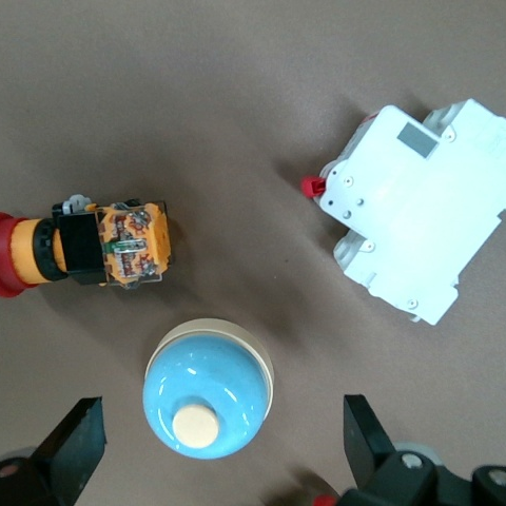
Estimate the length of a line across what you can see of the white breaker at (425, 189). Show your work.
Physical span ≈ 7.7 cm
Edges: (353, 279), (490, 110)
Span in pixels = sqrt((490 - 353)^2 + (279 - 110)^2) = 218 px
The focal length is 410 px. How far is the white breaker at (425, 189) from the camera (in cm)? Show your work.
Depth = focal length * physical span / span in pixels = 410 * 7.7 / 218 = 14.5 cm
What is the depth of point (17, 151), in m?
0.193
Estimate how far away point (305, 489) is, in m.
0.221
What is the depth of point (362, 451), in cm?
12.2
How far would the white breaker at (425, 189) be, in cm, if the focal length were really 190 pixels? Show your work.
Depth = focal length * physical span / span in pixels = 190 * 7.7 / 218 = 6.7 cm
